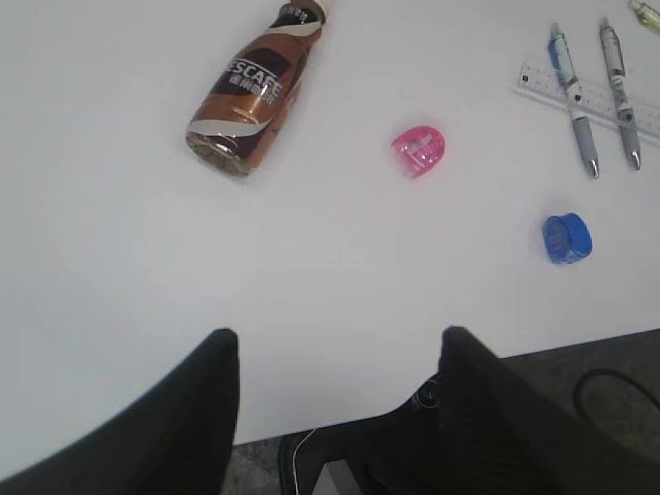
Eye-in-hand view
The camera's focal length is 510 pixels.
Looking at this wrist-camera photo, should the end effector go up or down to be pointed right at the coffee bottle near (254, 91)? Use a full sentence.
The gripper, to aim squarely at the coffee bottle near (254, 91), must move in the image up.
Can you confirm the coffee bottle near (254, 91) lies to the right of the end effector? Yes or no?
no
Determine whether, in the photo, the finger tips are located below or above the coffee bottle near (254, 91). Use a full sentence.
The finger tips appear below the coffee bottle near (254, 91) in the photo.
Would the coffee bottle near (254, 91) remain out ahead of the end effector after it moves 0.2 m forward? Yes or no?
yes
